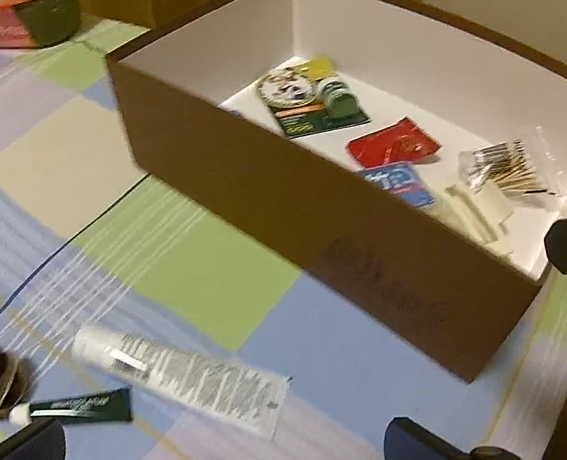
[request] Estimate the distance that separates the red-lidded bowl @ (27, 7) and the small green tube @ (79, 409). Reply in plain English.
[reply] The direct distance between the red-lidded bowl @ (27, 7) and the small green tube @ (79, 409) works out to 0.518m.
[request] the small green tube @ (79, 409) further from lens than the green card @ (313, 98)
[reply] nope
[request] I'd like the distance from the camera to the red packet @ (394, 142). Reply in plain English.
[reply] From the viewpoint of this photo, the red packet @ (394, 142) is 0.426m away.
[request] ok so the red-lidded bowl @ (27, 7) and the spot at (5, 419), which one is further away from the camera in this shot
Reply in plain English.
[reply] Of the red-lidded bowl @ (27, 7) and the spot at (5, 419), the more distant from the viewpoint is the red-lidded bowl @ (27, 7).
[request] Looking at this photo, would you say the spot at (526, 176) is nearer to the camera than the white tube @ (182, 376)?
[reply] nope
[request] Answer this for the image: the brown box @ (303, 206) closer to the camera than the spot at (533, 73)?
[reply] yep
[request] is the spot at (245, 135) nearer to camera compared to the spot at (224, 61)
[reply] yep
